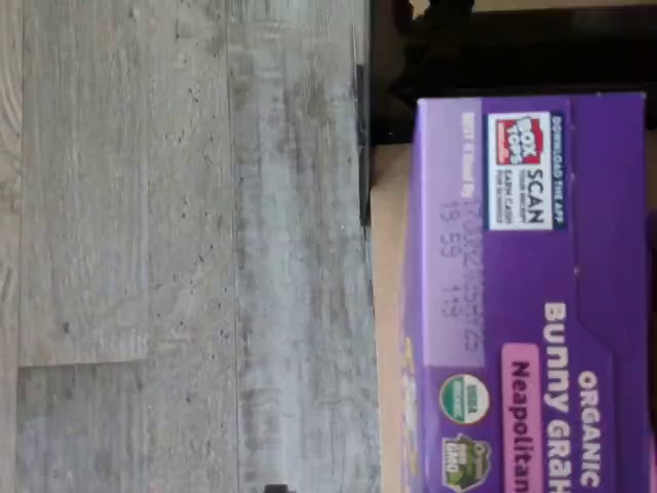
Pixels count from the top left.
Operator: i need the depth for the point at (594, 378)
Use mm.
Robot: The point at (594, 378) sits about 123 mm away.
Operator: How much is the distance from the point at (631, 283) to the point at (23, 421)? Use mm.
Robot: My estimate is 388 mm.
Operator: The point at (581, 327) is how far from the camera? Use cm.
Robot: It's roughly 12.4 cm from the lens.
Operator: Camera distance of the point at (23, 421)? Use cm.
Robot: 39.6 cm.
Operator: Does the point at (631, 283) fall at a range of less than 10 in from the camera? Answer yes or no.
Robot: yes
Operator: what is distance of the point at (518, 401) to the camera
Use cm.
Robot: 12.3 cm or so.
